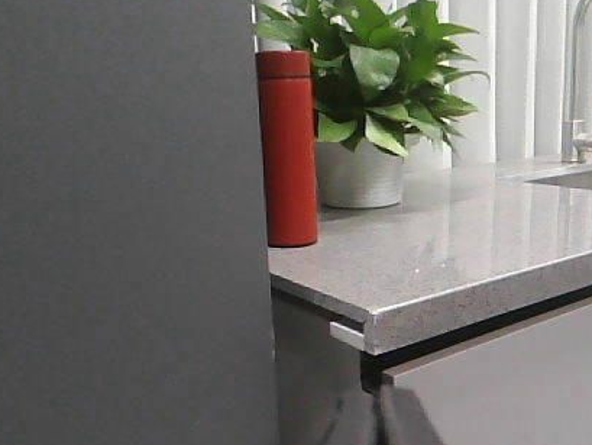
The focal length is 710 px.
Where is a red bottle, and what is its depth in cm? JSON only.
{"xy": [284, 83], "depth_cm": 83.0}
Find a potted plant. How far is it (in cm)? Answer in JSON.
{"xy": [384, 68], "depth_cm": 102.0}
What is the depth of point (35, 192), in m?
0.438
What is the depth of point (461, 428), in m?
0.752
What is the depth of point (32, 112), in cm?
42.7
